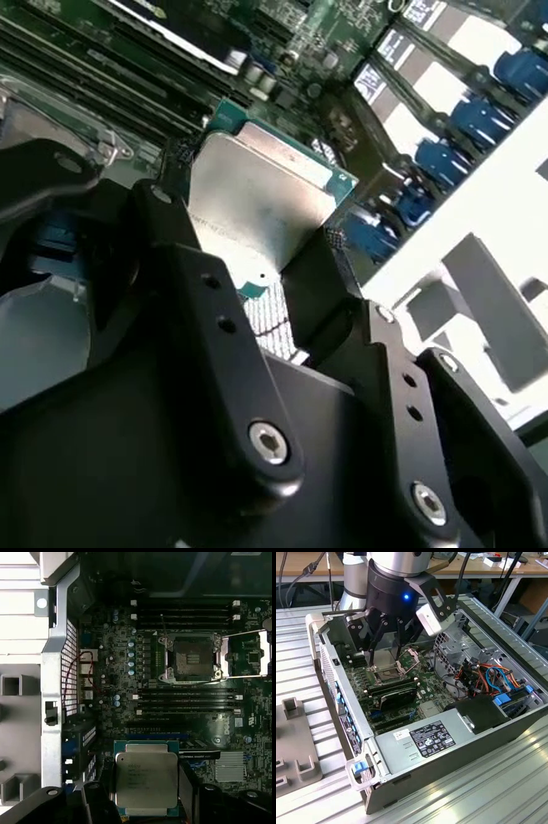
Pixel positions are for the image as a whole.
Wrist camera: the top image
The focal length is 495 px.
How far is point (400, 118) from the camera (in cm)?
31.5
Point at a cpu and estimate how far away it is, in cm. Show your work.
Position in the image: (259, 199)
Endpoints: (191, 168), (306, 237)
Size in pixels = √((306 - 191)² + (237 - 168)²) = 134 px
Real size ≈ 4.2 cm
Depth = focal length · real size / size in pixels = 495 · 4.2 / 134 = 15.5 cm
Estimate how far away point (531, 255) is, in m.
0.375
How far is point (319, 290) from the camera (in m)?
0.145
